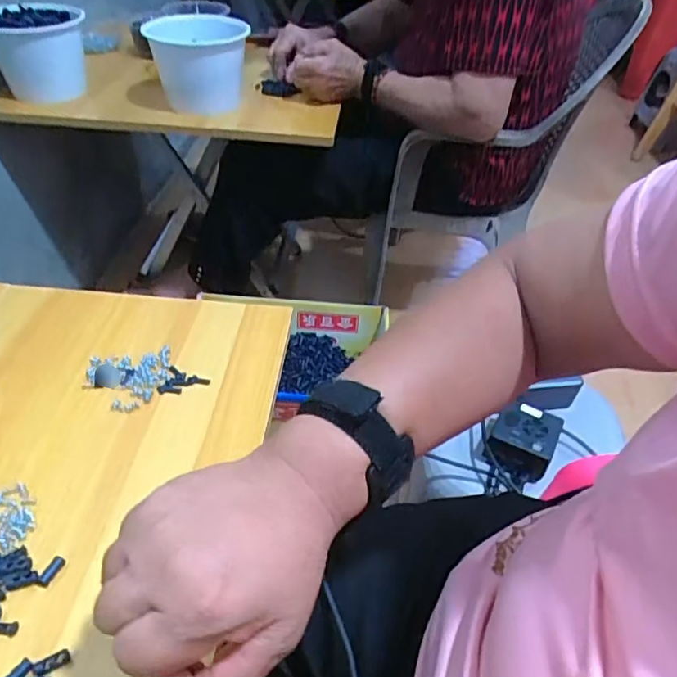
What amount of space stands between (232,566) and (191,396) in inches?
10.90

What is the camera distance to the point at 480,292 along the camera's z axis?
32.0 centimetres

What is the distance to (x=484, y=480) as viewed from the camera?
65.0 cm

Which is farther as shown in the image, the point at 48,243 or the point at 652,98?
the point at 652,98

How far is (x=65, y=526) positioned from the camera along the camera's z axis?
37.3 centimetres

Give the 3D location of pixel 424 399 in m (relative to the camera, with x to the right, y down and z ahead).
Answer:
(0.045, 0.032, 0.288)

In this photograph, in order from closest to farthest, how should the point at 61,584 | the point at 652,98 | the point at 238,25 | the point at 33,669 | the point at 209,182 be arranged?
the point at 33,669, the point at 61,584, the point at 238,25, the point at 209,182, the point at 652,98

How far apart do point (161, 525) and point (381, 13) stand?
3.737ft

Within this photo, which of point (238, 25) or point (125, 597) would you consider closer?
point (125, 597)

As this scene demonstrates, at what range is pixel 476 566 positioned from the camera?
0.357m

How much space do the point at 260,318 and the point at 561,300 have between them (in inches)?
13.11

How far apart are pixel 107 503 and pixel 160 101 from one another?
901 millimetres

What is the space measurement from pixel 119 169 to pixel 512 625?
1.299 metres

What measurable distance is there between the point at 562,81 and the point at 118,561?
1039mm

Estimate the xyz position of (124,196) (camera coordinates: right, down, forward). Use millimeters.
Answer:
(-526, -346, 1378)

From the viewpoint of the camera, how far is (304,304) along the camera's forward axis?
1.102 meters

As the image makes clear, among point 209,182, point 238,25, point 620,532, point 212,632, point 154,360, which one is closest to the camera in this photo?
point 212,632

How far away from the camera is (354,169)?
106.7cm

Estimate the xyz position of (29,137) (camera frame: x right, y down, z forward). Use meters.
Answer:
(-0.649, -0.417, 1.182)

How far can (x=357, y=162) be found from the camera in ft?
3.421

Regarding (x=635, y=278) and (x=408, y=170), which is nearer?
(x=635, y=278)

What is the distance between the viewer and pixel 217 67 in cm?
90.1

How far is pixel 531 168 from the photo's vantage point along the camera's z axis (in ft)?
3.450
